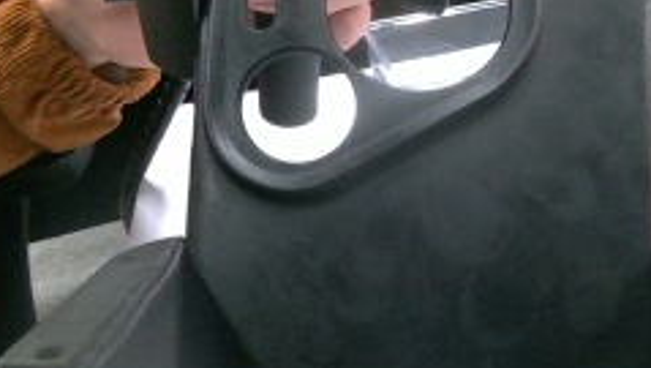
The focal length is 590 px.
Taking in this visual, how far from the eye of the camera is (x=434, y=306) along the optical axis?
82 millimetres

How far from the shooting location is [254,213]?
8.6cm

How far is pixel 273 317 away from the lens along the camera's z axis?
8.5cm

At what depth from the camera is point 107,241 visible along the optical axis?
162.8 centimetres

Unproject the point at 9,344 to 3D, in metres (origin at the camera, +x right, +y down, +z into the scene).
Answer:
(-0.226, 0.116, 0.432)

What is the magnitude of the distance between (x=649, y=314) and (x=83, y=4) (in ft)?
0.69

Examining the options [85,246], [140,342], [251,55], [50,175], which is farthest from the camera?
[85,246]

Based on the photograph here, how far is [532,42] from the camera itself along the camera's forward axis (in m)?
0.09

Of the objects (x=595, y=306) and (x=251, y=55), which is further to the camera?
(x=251, y=55)

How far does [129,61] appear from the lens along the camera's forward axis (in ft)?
0.80

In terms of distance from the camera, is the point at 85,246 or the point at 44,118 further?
the point at 85,246

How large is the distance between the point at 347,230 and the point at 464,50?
278 millimetres

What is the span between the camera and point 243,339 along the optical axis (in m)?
0.09

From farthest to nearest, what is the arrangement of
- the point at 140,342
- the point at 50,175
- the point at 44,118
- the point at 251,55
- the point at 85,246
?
1. the point at 85,246
2. the point at 50,175
3. the point at 44,118
4. the point at 251,55
5. the point at 140,342

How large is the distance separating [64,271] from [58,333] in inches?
63.84

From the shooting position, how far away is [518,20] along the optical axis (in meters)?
0.10

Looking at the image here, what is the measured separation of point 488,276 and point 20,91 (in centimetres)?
24.0

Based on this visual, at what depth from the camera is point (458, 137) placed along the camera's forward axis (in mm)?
84

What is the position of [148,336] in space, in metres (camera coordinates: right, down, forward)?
(-0.023, 0.020, 0.077)

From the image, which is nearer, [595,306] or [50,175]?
[595,306]

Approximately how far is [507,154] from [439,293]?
2.2cm

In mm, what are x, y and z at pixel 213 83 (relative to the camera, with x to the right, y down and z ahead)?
(-20, -18, 110)
